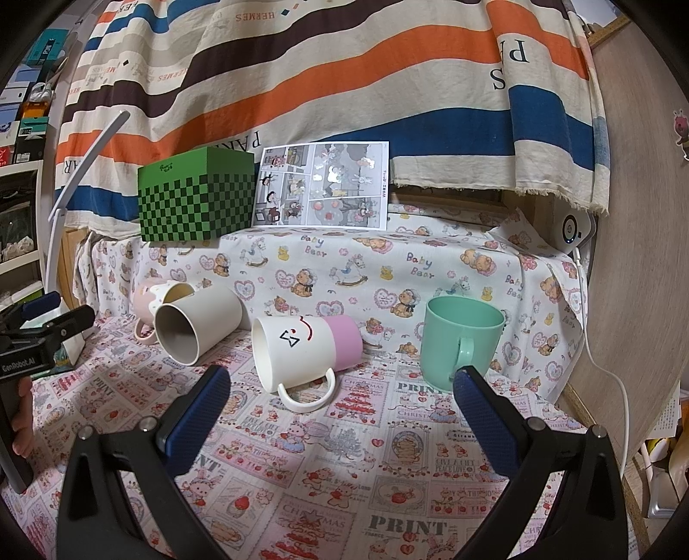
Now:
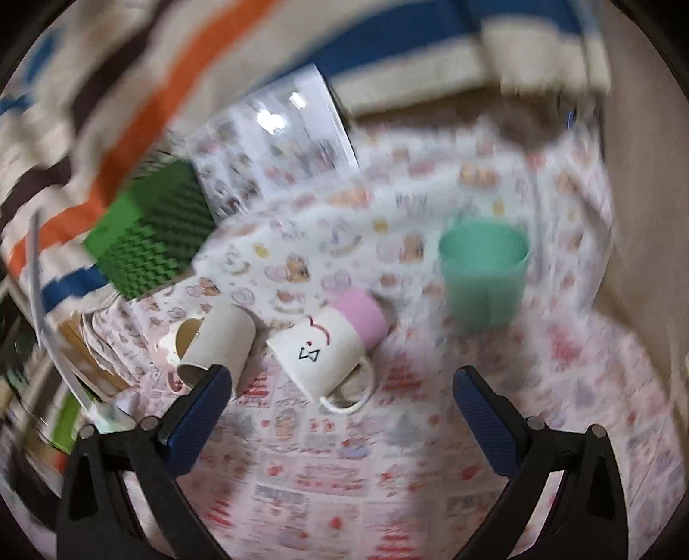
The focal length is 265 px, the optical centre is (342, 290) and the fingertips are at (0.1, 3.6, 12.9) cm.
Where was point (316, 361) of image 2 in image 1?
[292, 347]
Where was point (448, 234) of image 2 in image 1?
[439, 298]
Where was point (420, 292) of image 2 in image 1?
[397, 347]
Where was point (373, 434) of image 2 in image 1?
[314, 436]
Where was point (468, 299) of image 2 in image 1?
[440, 349]
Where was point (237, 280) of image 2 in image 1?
[249, 271]
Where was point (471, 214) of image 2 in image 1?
[463, 290]
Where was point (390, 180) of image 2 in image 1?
[408, 242]
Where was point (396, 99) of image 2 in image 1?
[436, 182]
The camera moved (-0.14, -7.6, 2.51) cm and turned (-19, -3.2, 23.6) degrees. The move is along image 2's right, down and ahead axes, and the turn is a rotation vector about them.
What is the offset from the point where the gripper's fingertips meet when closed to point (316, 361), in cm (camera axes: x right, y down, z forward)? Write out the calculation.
Same point in image 1: (292, 347)
Lens distortion: small
Without the rotation = (292, 347) rotated by (19, 3.2, -23.6) degrees = (316, 272)
Disparity in y = 272 - 361 = -89 px
Pixels from centre = 272 - 290 = -18 px
Depth = (focal length * move down - pixels from centre * move ahead) / disparity = (265 * (-7.6) - (-18) * 2.51) / (-89) = (-2014 - (-45.18)) / (-89) = -1968.82 / (-89) = 22.1 cm
Right of the camera ~ -2.3 cm
Down from the camera ~ 6.1 cm
From the fingertips = (right, down, depth) - fingertips = (-2.3, 6.1, 22.1) - (0.1, 3.6, 12.9) = (-2.4, 2.5, 9.2) cm
Is that point where the fingertips would close? no
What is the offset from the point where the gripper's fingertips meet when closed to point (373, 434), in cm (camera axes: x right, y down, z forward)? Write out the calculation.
Same point in image 1: (314, 436)
Lens distortion: large, but it has little effect on this depth
Without the rotation = (314, 436) rotated by (19, 3.2, -23.6) degrees = (368, 334)
Disparity in y = 334 - 434 = -100 px
Pixels from centre = 334 - 290 = 44 px
Depth = (focal length * move down - pixels from centre * move ahead) / disparity = (265 * (-7.6) - 44 * 2.51) / (-100) = (-2014 - 110.44) / (-100) = -2124.44 / (-100) = 21.2 cm
Right of the camera ~ 2.7 cm
Down from the camera ~ 13.0 cm
From the fingertips = (right, down, depth) - fingertips = (2.7, 13.0, 21.2) - (0.1, 3.6, 12.9) = (2.6, 9.4, 8.3) cm
Is that point where the fingertips would close? no
